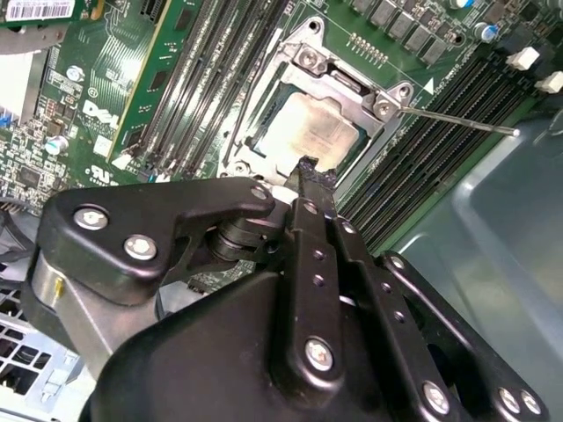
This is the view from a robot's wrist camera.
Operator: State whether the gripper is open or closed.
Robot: Closed, or nearly closed
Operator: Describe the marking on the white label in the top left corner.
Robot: The white label has a barcode of black vertical lines printed on it.
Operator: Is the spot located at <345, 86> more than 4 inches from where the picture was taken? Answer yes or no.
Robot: yes
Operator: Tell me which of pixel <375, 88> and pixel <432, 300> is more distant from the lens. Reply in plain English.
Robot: It would be pixel <375, 88>.
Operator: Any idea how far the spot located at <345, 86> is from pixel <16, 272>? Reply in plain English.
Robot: My estimate is 10 inches.
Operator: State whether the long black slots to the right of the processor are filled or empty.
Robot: Empty
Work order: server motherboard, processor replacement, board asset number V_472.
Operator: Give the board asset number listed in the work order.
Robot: The board asset number is V_472.
